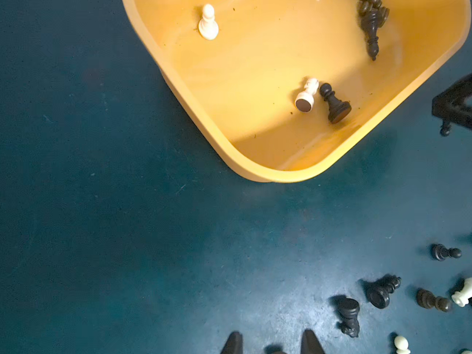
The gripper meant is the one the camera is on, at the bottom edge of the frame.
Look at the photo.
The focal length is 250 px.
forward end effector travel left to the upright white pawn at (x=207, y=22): 172 mm
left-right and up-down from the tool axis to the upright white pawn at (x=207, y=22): Left 50 mm / up 125 mm
